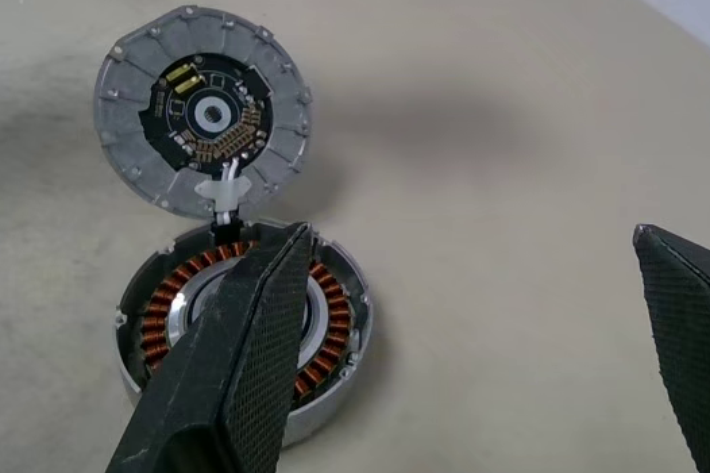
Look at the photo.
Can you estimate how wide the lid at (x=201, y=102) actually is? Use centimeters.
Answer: 8.5 centimeters
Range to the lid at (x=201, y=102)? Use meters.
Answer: 0.218 meters
